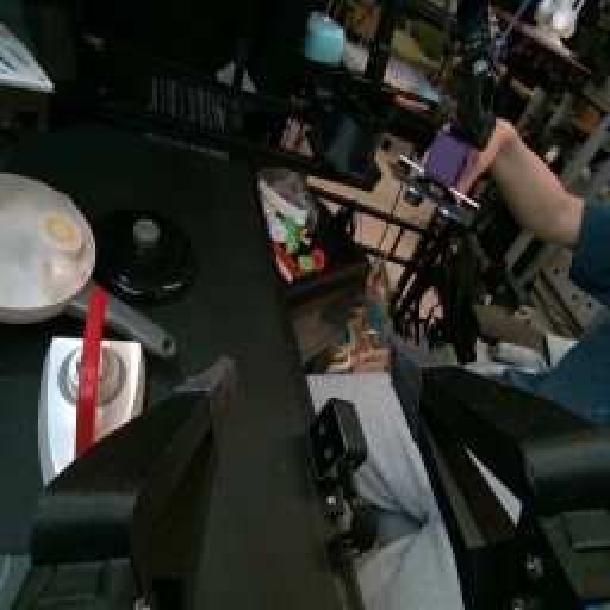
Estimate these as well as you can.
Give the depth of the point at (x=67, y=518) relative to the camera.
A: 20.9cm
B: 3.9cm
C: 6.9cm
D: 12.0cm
C
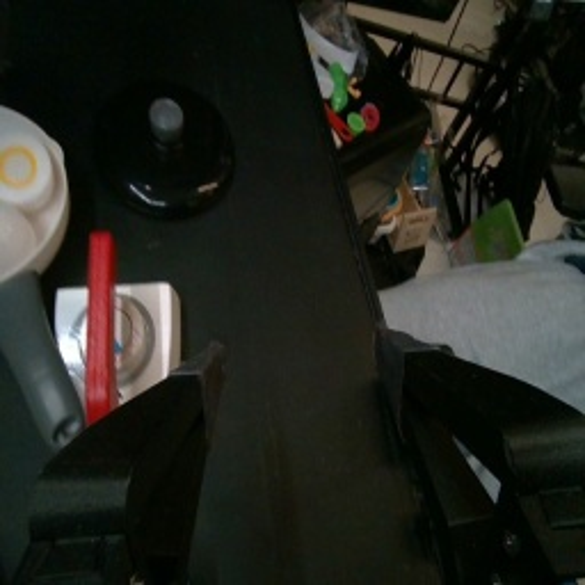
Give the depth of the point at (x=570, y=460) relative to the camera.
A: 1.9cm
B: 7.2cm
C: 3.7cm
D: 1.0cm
B
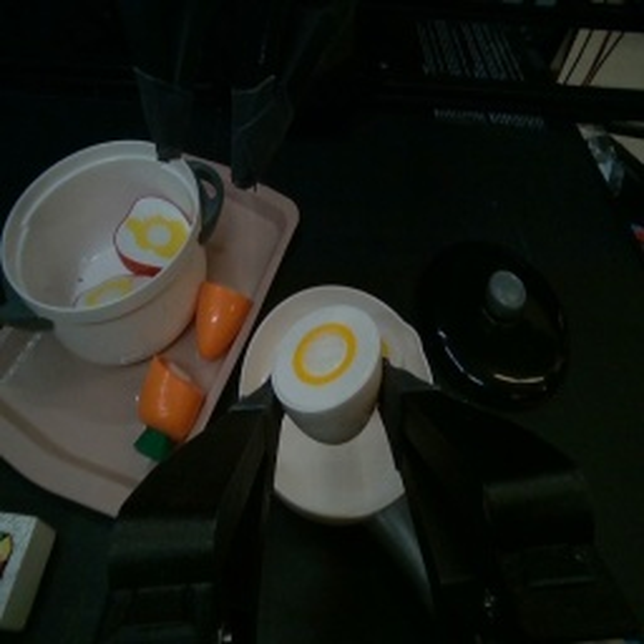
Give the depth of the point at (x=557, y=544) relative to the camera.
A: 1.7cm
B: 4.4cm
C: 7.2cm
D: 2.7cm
C
